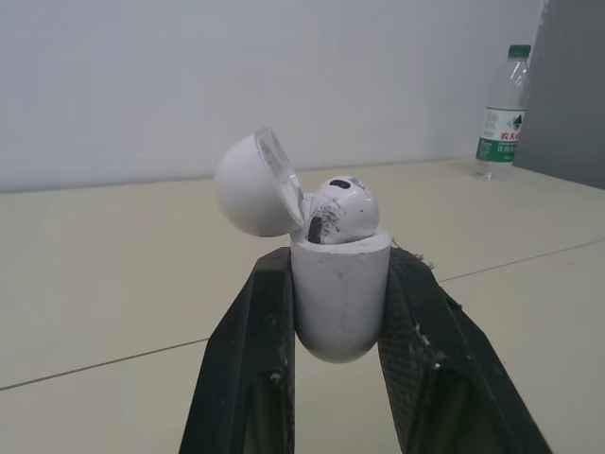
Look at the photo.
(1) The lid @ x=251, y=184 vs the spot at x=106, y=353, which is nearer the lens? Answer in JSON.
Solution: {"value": "lid @ x=251, y=184"}
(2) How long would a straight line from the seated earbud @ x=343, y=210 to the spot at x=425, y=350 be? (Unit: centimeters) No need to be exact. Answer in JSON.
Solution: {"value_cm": 3}
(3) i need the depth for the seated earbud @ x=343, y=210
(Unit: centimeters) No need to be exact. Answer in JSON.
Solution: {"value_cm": 7}
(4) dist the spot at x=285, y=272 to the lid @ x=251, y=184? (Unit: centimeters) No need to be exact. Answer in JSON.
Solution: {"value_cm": 2}
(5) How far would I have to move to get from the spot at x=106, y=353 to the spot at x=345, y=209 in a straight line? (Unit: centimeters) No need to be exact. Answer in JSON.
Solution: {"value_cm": 26}
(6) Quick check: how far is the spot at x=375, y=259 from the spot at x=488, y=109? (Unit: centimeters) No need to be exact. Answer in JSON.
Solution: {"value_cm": 72}
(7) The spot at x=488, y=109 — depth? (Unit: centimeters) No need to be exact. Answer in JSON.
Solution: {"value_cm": 67}
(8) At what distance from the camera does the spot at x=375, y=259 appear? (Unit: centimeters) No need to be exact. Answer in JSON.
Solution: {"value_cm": 7}
